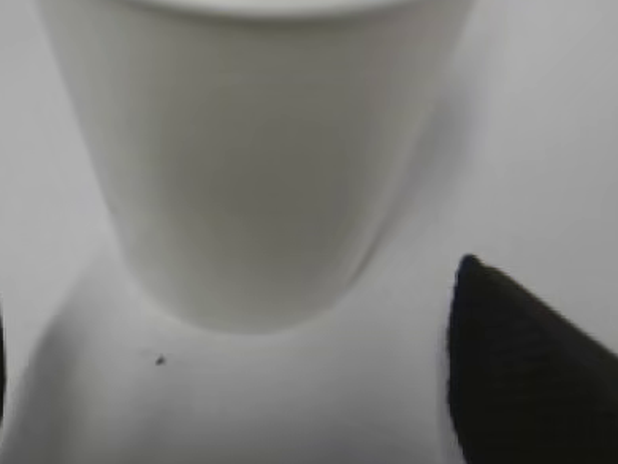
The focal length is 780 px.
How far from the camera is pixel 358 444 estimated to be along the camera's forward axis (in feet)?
0.447

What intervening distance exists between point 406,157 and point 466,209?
0.058 feet

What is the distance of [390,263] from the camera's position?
0.160 m

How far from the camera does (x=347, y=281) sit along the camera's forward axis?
15.6cm

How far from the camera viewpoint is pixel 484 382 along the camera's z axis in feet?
0.371

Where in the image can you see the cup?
(263, 94)

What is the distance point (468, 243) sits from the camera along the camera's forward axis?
164 mm

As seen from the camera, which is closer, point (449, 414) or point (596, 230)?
point (449, 414)

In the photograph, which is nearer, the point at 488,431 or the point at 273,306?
the point at 488,431

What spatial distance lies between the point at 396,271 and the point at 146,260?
50 mm

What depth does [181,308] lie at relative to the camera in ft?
0.483

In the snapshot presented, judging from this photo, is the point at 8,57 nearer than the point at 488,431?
No

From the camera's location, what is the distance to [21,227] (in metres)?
0.156

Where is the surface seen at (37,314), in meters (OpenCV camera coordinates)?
(-0.051, 0.016, 0.145)

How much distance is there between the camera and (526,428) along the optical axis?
4.01 inches

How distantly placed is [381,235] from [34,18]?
111 mm

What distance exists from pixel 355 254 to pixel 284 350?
1.01 inches

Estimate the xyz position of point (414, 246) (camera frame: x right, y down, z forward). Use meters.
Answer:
(0.021, 0.003, 0.163)
